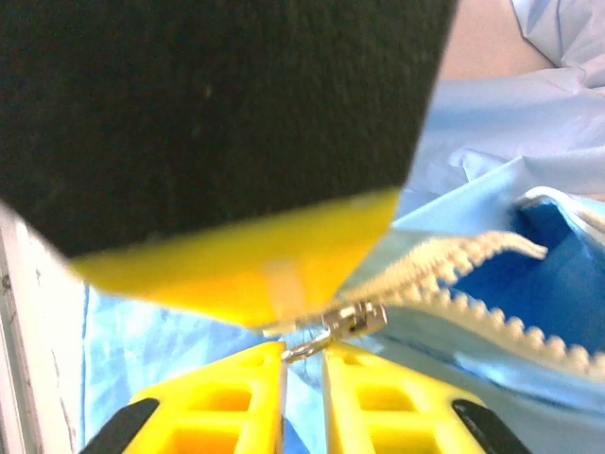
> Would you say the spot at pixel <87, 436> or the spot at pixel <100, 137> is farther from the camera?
The spot at pixel <87, 436>
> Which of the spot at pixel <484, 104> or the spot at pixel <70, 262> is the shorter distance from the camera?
The spot at pixel <70, 262>
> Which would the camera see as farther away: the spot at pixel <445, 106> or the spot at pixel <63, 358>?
The spot at pixel <445, 106>
